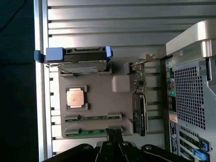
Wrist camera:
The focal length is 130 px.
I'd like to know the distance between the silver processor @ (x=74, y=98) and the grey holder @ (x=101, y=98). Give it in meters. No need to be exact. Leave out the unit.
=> 0.07
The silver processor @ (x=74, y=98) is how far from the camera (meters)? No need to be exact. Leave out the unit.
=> 0.34
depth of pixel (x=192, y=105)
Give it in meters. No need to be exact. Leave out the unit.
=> 0.25
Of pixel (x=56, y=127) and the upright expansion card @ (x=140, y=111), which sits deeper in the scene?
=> pixel (x=56, y=127)
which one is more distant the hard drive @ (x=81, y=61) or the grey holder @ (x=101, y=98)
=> grey holder
